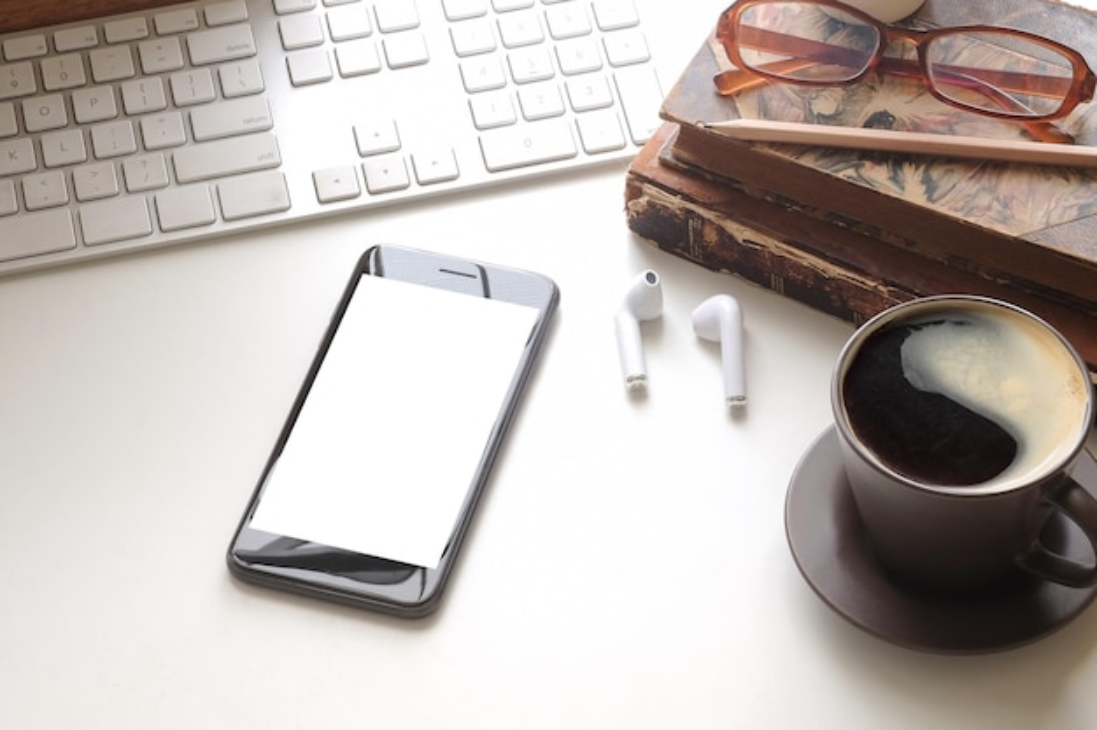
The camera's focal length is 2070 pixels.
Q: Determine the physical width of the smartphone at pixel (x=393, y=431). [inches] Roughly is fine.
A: The estimated width of the smartphone at pixel (x=393, y=431) is 3 in.
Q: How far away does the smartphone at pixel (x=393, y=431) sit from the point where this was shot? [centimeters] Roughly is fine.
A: The estimated depth of the smartphone at pixel (x=393, y=431) from the camera is 70 cm.
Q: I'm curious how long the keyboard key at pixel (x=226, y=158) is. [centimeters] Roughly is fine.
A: The true length of the keyboard key at pixel (x=226, y=158), not its pixel size, is 4 cm.
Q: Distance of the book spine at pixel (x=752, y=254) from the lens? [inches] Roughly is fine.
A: Measured from the camera, the book spine at pixel (x=752, y=254) is 28 in away.
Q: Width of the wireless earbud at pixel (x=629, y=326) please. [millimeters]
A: The wireless earbud at pixel (x=629, y=326) is approximately 15 mm in width.
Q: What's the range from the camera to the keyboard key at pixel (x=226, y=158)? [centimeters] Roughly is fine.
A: The estimated depth of the keyboard key at pixel (x=226, y=158) from the camera is 76 cm.
